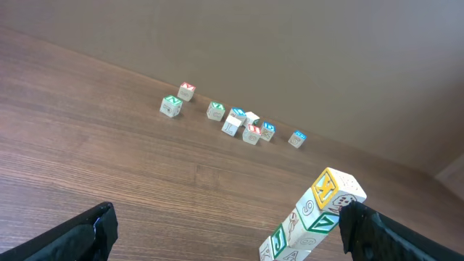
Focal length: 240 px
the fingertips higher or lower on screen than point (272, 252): Higher.
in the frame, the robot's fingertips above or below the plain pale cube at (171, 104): Below.
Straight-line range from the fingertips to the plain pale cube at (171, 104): 39.1 cm.
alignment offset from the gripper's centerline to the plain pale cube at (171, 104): Left 11.9 cm, down 8.2 cm.
